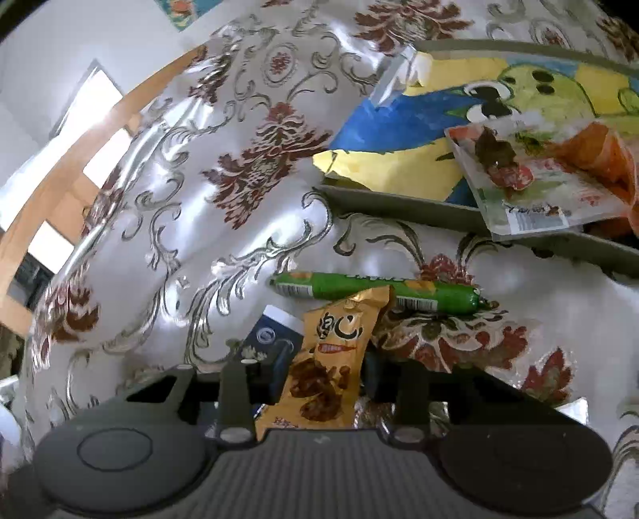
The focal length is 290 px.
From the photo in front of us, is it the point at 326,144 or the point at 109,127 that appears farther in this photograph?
the point at 109,127

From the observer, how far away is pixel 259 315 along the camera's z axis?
206 mm

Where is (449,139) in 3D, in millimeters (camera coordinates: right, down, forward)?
(107, -117, 217)

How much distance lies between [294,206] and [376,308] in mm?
130

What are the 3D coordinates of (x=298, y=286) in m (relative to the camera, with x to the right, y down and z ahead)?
(-0.017, 0.006, 0.203)

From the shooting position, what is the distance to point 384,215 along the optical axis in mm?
209

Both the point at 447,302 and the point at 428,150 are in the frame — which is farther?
the point at 428,150

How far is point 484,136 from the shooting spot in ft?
0.605

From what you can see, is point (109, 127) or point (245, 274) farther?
point (109, 127)

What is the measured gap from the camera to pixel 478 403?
0.064 metres

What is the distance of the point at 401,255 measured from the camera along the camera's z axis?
0.190m

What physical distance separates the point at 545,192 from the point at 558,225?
0.090 feet

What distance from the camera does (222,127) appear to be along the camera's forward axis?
386 mm

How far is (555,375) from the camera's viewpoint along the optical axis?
0.103 m

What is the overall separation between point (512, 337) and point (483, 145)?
139 millimetres

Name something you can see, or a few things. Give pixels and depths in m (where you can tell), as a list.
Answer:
- grey tray (399, 206): 0.190 m
- blue-and-yellow cartoon bag (403, 120): 0.251 m
- orange snack packet (330, 367): 0.124 m
- green sausage stick (415, 290): 0.165 m
- clear-and-orange packet (539, 176)

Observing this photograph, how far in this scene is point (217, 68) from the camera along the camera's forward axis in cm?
44.9

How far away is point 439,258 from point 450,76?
234 millimetres
